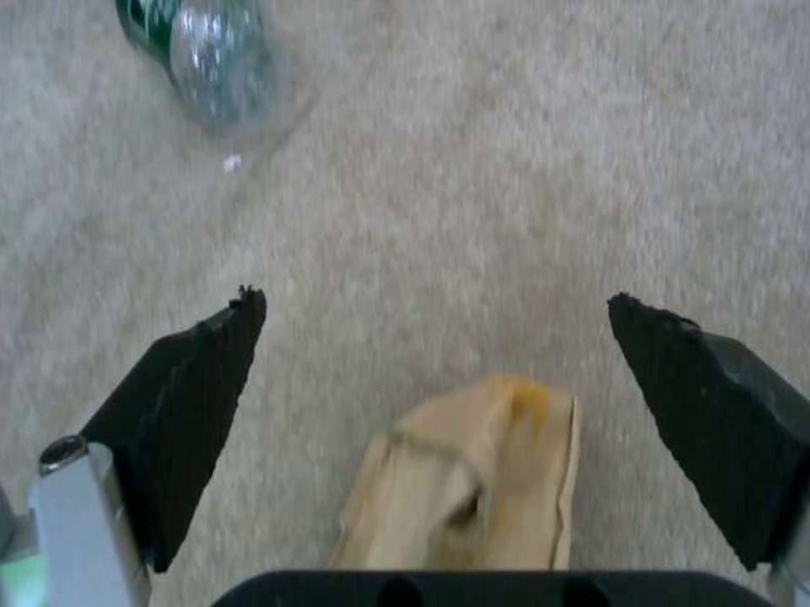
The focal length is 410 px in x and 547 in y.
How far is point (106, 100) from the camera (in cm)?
27.1
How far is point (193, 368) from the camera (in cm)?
8.6
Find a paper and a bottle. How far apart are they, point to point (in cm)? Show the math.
Paper: pixel (472, 480), depth ≈ 12.6 cm
Bottle: pixel (198, 51), depth ≈ 20.9 cm
Offset across the image ≈ 18.8 cm
Depth offset = 20.9 - 12.6 = 8.3 cm
Straight-line distance = √(offset across the image² + depth offset²) = √(18.8² + 8.3²) = 20.6 cm
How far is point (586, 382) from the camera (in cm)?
19.6
